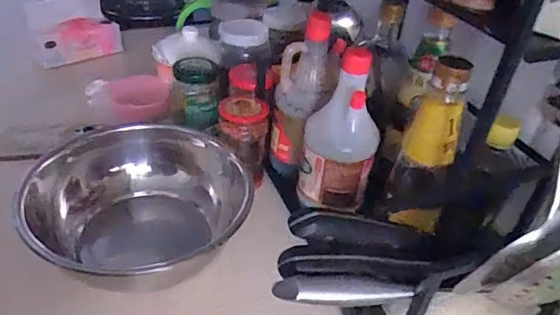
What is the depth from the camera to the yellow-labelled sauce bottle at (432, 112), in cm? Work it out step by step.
Edge pixels: (449, 54), (423, 168)
Actual size across the view ≈ 11.1 cm
Size in pixels = √((449 − 423)² + (168 − 54)²) = 117 px
Focal length ≈ 480 px
Distance from the camera = focal length × actual size / size in pixels = 480 × 11.1 / 117 = 45.5 cm
